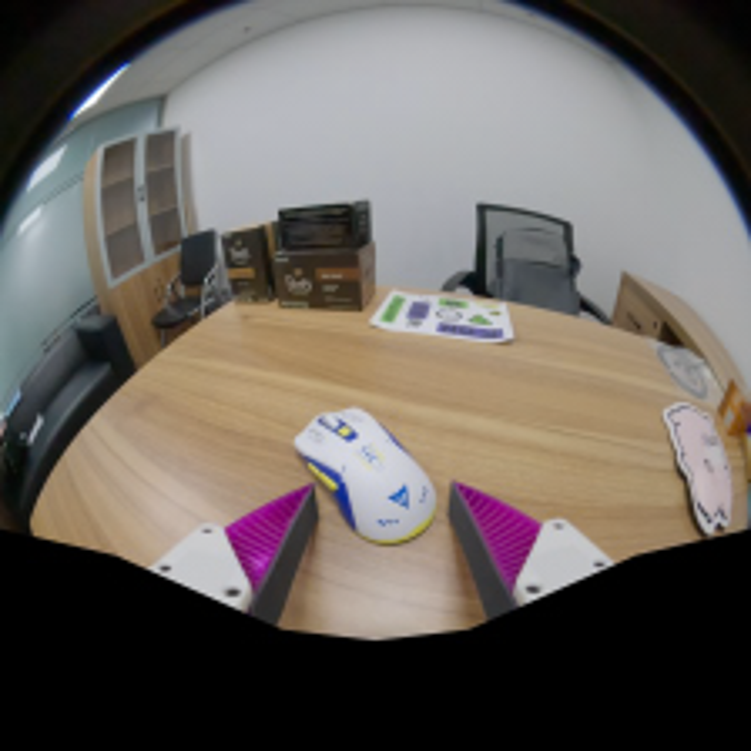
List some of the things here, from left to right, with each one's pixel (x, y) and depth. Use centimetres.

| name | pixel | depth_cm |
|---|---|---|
| black mesh office chair | [199, 253] | 162.1 |
| brown cardboard box | [249, 253] | 44.8 |
| black box | [310, 226] | 39.0 |
| brown cardboard box | [316, 276] | 42.2 |
| white computer mouse | [383, 494] | 17.1 |
| sticker sheet | [450, 316] | 41.8 |
| black mesh office chair | [524, 256] | 88.6 |

